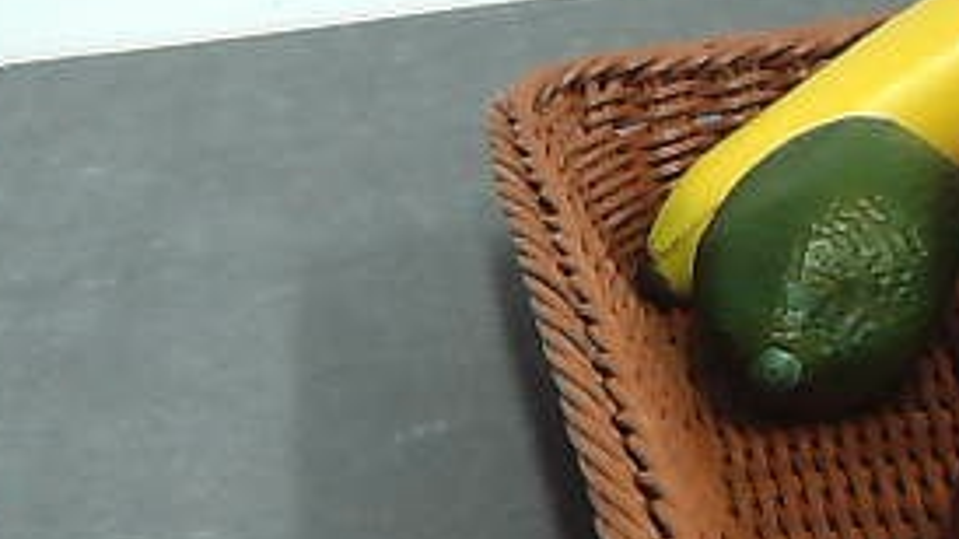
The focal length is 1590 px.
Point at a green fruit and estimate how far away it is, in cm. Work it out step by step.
Position in the image: (831, 257)
Opposite edges: (742, 398), (915, 138)
Span in pixels = √((915 - 742)² + (398 - 138)²) = 312 px
Real span ≈ 7.1 cm
Depth = focal length × real span / span in pixels = 1590 × 7.1 / 312 = 36.2 cm
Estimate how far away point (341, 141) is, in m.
0.591
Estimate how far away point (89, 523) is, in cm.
38.8
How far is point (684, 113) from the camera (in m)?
0.440
